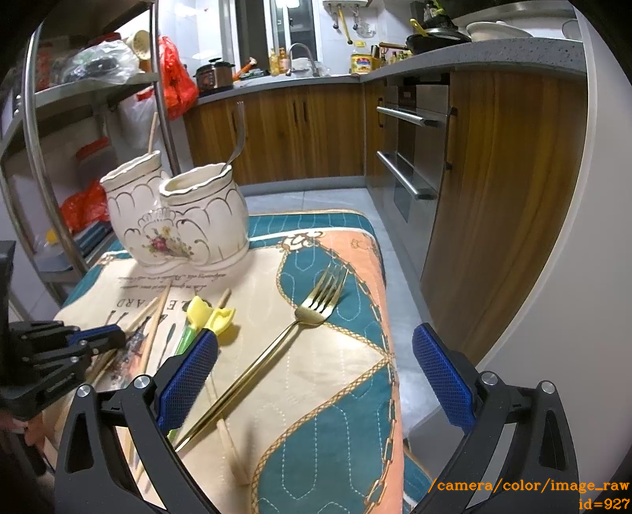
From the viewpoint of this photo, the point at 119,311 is 20 cm away.
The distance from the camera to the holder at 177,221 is 20 cm.
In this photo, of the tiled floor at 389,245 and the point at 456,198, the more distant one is the tiled floor at 389,245.
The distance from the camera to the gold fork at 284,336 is 17 cm.
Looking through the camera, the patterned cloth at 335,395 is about 14 cm away.
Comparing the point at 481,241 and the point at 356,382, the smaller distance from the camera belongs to the point at 356,382.
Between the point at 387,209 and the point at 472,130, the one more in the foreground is the point at 472,130.
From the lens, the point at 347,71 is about 150 cm away.
